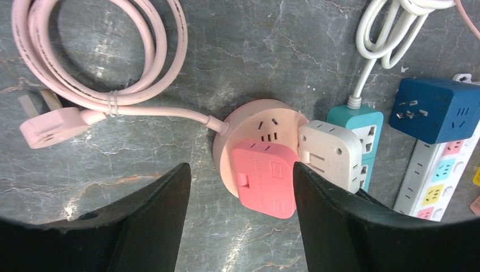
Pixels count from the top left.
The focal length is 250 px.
- Where in 3D space is the teal power strip, relative to the camera? Use the camera axes x right, y down, z forward and give the answer in millimeters.
= (120, -17, 246)
